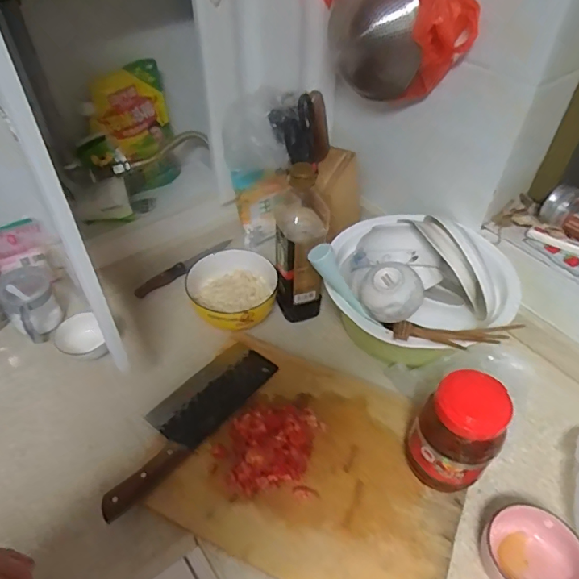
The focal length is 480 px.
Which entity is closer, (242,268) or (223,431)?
(223,431)

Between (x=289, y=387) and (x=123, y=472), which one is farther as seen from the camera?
(x=289, y=387)

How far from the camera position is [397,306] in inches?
25.54

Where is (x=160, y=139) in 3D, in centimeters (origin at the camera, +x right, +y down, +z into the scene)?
(-22.4, -25.6, 82.8)

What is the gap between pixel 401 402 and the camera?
689mm

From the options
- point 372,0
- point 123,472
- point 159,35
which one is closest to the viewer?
point 123,472

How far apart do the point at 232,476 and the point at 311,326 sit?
0.30 m

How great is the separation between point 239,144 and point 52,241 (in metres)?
0.38

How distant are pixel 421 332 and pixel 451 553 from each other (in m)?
0.27

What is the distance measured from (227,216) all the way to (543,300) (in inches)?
21.66

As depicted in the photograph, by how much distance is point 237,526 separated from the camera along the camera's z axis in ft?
1.82

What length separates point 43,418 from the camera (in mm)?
666

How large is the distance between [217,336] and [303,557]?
13.75 inches

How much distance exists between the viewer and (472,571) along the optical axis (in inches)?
21.75

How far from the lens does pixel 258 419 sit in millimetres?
632

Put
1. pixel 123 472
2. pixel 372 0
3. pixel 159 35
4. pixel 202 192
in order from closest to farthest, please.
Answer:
pixel 123 472, pixel 372 0, pixel 159 35, pixel 202 192

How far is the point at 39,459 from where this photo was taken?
62.6 cm

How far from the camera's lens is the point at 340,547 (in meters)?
0.55

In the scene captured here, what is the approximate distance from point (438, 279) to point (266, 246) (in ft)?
1.14

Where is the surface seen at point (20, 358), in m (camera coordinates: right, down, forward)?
(-0.440, 0.113, 0.752)

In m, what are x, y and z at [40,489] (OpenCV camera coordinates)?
(-0.329, 0.264, 0.599)

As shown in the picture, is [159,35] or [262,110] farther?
[159,35]

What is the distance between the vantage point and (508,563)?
555 millimetres
